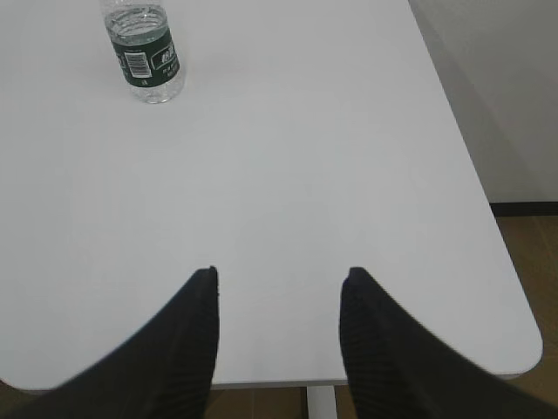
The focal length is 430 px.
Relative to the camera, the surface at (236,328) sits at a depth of 335 mm.
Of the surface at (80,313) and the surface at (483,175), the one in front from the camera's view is the surface at (80,313).
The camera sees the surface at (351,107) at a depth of 489 mm.
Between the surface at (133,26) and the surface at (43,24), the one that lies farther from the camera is the surface at (43,24).
